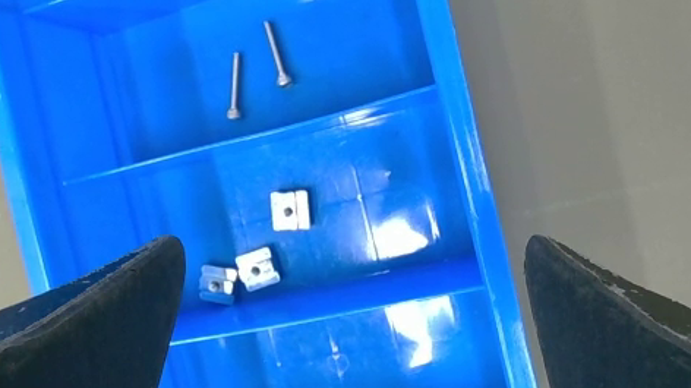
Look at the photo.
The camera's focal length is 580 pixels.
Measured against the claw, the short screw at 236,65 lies left.
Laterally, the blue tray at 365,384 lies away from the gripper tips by 0.1 in right.
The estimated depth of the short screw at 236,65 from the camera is 11.9 in.
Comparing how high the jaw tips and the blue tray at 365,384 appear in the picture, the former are higher.
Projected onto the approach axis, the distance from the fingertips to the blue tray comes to 1.1 in.
